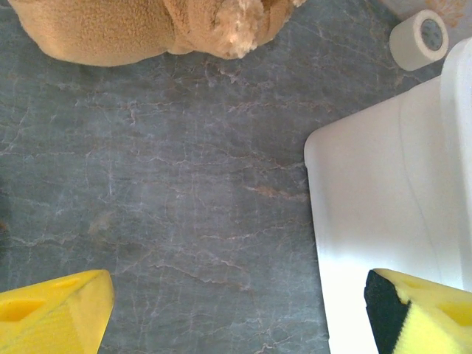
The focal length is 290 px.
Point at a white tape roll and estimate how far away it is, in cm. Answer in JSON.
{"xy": [419, 38], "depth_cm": 36.4}
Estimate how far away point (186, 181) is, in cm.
28.0
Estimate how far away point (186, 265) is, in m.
0.276
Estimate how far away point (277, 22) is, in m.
0.246
